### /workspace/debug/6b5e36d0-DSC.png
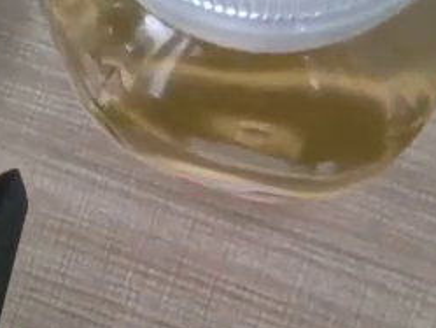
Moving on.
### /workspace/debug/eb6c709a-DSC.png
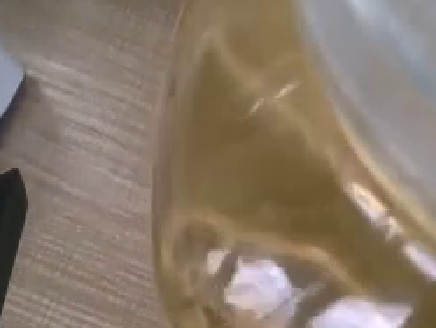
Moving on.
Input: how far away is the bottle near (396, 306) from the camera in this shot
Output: Around 17.8 centimetres.
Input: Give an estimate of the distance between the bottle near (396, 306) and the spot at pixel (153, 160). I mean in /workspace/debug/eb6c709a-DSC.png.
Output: Just about 9.2 centimetres.
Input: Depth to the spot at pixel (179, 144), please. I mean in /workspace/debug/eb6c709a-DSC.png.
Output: About 19.2 centimetres from the camera.
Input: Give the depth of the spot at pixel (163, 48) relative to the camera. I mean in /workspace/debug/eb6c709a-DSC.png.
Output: Maybe 20.8 centimetres.
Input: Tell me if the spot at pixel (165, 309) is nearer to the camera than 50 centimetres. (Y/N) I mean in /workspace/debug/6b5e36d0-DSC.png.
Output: Y
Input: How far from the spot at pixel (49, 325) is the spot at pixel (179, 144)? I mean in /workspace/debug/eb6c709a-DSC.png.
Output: Straight line: 7.2 centimetres.
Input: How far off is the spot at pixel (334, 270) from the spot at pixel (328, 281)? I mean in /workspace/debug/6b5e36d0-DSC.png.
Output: Close to 0.5 centimetres.
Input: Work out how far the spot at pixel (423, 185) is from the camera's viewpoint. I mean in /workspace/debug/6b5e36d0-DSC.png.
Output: It's roughly 21.3 centimetres from the lens.
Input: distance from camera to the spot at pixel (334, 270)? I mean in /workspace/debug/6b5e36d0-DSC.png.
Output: The spot at pixel (334, 270) sits about 21.0 centimetres away.
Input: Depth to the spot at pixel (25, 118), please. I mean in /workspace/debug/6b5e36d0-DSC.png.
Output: The depth is 21.6 centimetres.
